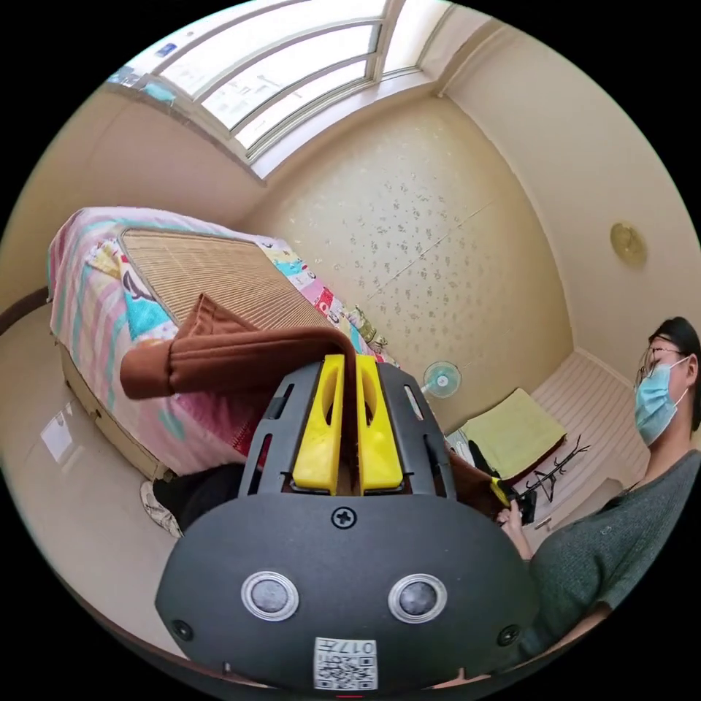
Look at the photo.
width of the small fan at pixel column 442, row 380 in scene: 39 centimetres
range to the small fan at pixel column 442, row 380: 201 centimetres
